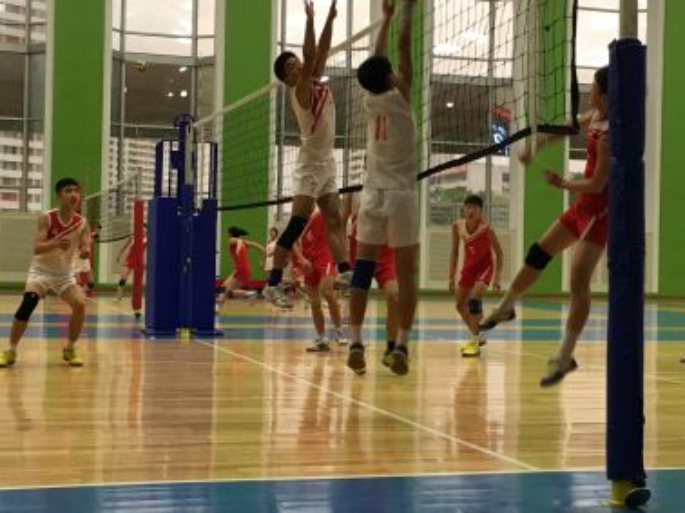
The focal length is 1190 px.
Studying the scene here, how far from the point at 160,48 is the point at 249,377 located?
1707 centimetres

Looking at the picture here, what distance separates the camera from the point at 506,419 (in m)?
7.33

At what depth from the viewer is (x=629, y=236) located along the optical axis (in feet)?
16.0

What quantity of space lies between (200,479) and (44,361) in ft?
18.3

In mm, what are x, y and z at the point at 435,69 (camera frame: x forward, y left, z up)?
(23621, -1867, 3721)

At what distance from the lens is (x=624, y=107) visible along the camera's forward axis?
4.95 metres

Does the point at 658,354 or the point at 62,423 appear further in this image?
the point at 658,354

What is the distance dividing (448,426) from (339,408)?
0.96 meters

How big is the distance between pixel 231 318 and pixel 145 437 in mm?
11480

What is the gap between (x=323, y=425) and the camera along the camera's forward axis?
6934 mm

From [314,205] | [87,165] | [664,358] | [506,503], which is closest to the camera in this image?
[506,503]

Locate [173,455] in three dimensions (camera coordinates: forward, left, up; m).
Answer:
(5.79, 0.82, -0.97)

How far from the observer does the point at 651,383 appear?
966cm

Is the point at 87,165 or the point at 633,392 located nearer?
the point at 633,392

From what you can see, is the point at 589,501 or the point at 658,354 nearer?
the point at 589,501

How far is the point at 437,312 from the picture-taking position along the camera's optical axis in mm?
20567

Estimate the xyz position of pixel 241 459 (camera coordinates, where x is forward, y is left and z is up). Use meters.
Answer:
(5.75, 0.48, -0.98)

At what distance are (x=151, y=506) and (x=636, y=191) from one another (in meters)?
2.34

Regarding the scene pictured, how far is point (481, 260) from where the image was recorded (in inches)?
479

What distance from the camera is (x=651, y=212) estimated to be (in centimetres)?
2702

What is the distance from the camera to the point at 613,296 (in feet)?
16.3

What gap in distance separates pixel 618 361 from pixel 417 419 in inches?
99.2

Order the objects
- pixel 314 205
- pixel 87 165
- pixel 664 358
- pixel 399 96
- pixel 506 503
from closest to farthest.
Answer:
pixel 506 503 → pixel 399 96 → pixel 314 205 → pixel 664 358 → pixel 87 165
